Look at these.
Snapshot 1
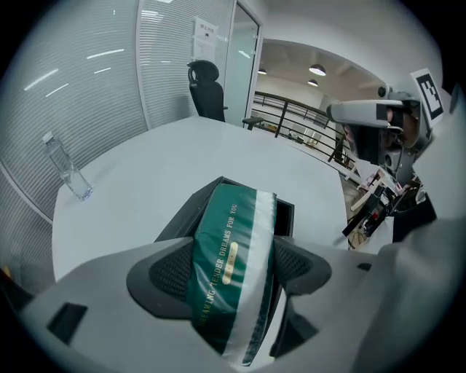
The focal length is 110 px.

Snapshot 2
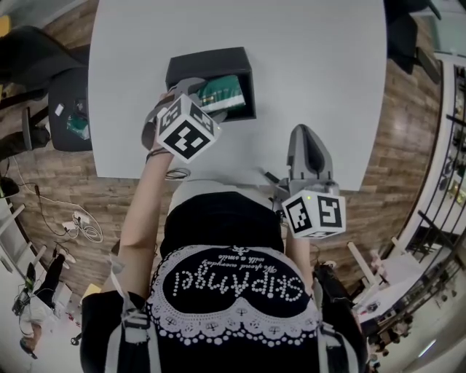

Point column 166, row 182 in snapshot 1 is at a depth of 28 cm.
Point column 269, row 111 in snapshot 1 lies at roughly 283 cm from the camera.
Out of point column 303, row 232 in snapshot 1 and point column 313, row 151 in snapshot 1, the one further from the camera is point column 313, row 151 in snapshot 1.
